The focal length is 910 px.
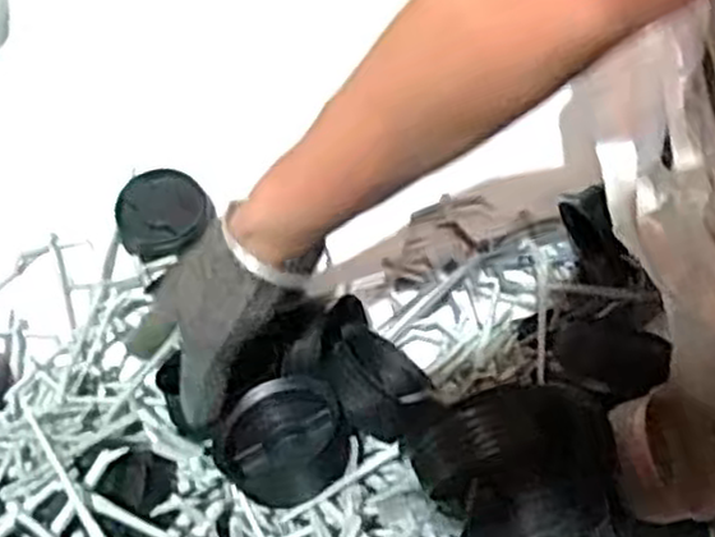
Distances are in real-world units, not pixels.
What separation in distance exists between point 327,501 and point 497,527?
0.306 ft

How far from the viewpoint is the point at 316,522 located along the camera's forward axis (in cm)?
49.0

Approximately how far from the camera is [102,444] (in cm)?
55.9

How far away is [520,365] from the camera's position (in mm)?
587

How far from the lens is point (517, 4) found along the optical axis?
355mm

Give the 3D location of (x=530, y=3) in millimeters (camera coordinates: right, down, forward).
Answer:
(66, -101, 353)

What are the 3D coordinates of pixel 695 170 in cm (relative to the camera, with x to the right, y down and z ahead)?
(16.6, -4.8, 45.0)

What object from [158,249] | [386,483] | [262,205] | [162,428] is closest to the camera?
[262,205]

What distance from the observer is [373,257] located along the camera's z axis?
66.9 centimetres

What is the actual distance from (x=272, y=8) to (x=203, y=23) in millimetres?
83

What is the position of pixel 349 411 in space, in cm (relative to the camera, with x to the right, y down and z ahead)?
(-0.5, 8.5, 53.9)

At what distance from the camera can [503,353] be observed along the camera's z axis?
58.8 centimetres

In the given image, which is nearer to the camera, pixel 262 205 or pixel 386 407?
pixel 262 205

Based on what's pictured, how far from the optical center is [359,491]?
1.662ft

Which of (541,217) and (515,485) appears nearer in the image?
(515,485)

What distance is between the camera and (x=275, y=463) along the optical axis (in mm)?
522

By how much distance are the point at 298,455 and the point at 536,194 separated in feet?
0.943

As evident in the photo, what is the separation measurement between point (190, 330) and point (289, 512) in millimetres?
115

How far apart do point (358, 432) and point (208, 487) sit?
0.338 ft

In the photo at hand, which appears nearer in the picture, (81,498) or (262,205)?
(262,205)

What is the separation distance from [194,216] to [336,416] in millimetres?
237

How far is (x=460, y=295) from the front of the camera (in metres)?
0.657

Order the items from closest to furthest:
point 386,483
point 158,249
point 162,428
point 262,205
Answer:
point 262,205 < point 386,483 < point 162,428 < point 158,249
